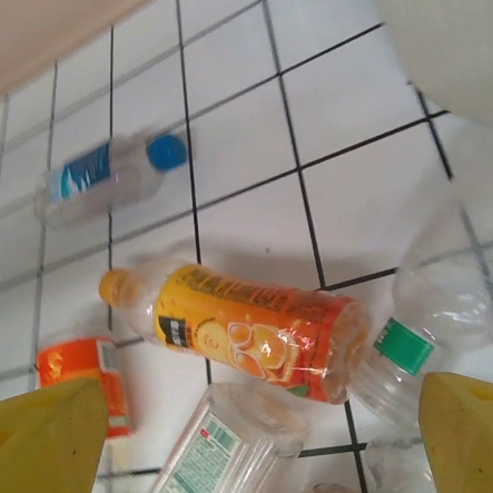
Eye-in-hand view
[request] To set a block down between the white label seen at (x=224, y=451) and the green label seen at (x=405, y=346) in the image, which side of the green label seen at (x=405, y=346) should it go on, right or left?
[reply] left
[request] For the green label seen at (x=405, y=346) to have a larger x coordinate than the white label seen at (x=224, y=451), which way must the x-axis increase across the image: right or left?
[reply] right
